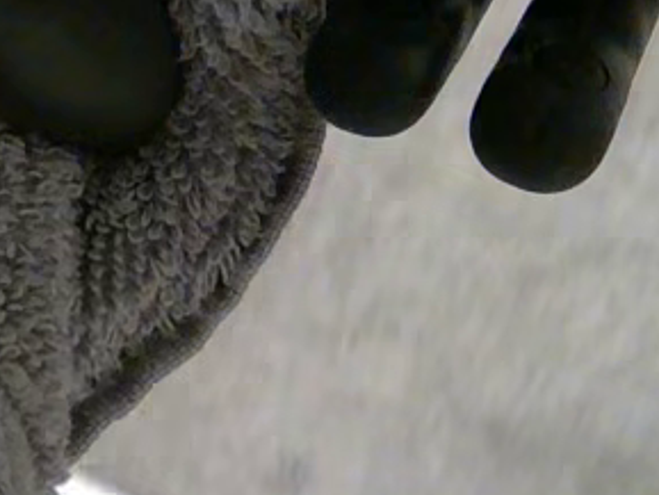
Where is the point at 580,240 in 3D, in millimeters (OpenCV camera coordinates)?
(152, -5, 564)

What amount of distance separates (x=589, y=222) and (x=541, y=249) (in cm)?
3.3

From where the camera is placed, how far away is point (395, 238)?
588mm

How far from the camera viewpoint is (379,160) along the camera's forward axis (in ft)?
1.918

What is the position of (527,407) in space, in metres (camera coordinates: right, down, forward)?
(0.123, 0.099, 0.583)

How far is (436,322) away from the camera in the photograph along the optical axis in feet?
1.934

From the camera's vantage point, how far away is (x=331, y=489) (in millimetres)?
619

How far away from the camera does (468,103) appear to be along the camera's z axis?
56.8cm

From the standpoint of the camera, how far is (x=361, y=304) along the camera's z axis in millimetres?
599

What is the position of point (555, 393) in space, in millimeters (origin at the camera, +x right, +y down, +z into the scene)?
(139, 90, 578)

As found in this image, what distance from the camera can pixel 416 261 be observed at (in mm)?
588

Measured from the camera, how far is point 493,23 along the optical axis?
21.96 inches

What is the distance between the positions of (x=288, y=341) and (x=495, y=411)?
0.464 feet

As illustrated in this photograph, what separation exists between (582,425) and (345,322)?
0.160m

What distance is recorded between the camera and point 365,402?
606 millimetres
